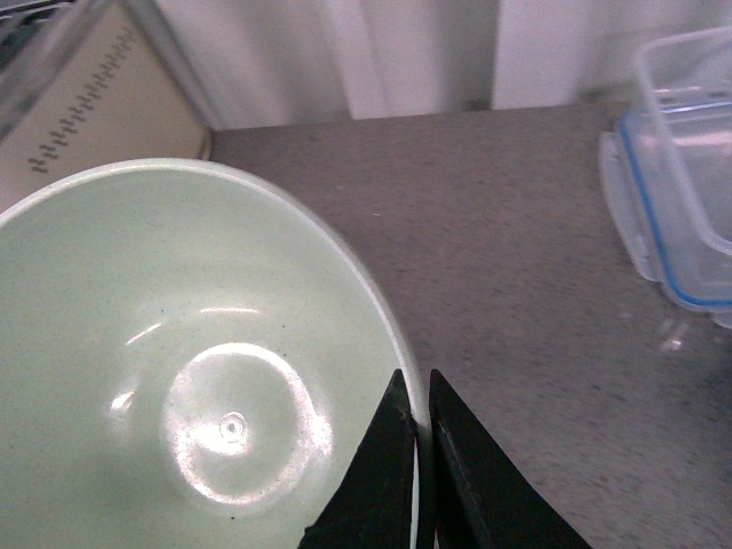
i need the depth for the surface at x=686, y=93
392 millimeters
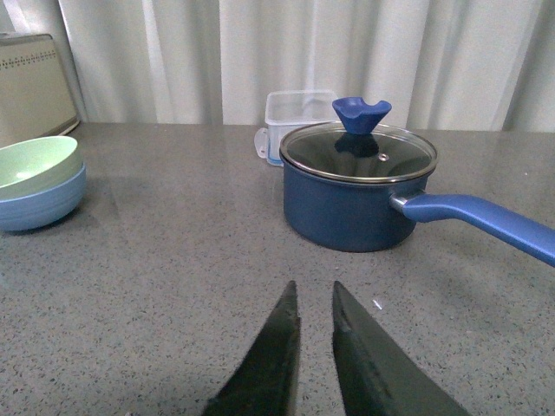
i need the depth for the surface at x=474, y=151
622 millimeters
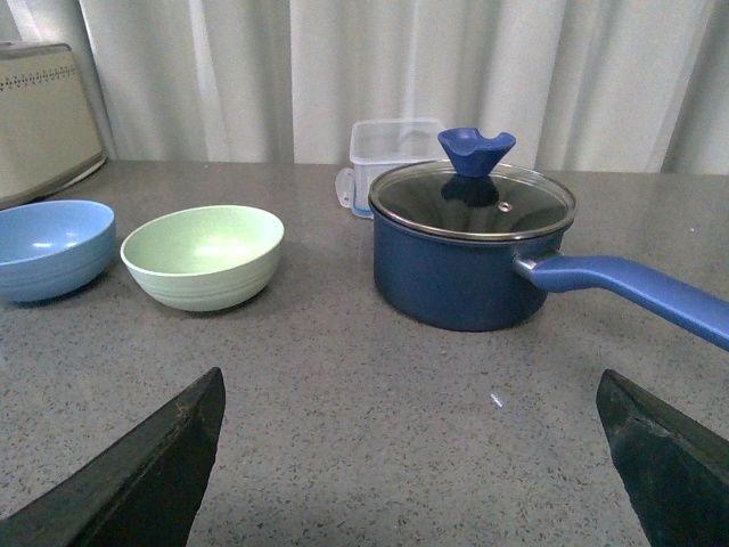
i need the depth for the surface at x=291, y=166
736 millimeters
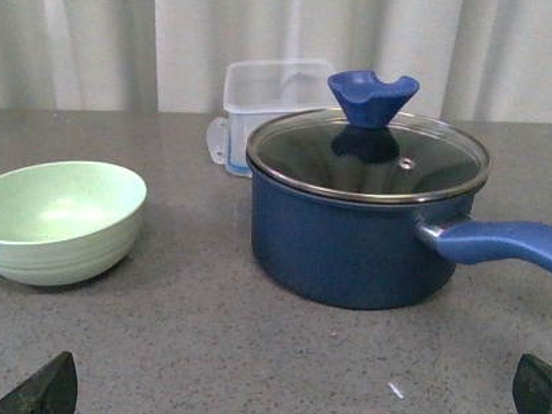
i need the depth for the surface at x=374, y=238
331 millimeters
